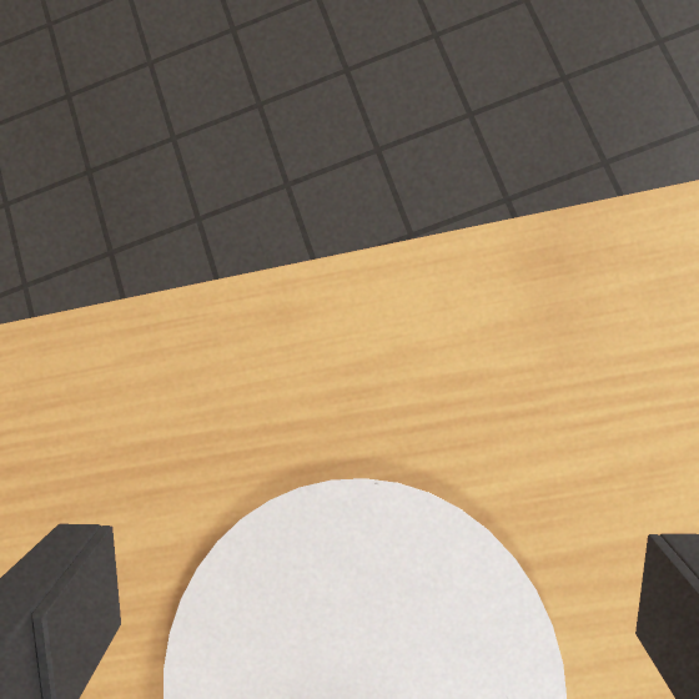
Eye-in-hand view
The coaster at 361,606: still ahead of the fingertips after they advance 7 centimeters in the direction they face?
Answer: no
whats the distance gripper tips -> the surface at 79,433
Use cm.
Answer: About 11.4 centimeters from the surface at 79,433.
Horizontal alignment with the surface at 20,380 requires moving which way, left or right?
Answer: Left, that's it.
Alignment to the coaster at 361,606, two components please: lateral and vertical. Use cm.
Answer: Move 0.3 centimeters left and 3.4 centimeters down to align with the coaster at 361,606.
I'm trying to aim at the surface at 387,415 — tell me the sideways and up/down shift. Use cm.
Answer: You'd go 0.4 centimeters right and 1.0 centimeters up.
